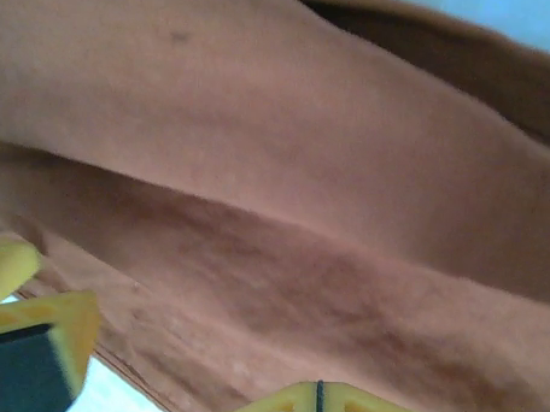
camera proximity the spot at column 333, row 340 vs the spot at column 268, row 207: The spot at column 268, row 207
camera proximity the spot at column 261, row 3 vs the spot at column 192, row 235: The spot at column 261, row 3
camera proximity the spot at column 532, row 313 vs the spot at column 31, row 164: The spot at column 532, row 313
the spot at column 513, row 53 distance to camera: 11.1cm
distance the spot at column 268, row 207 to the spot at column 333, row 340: 5.8cm
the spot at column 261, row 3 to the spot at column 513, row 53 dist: 6.3cm
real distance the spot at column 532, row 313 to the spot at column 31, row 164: 20.4cm
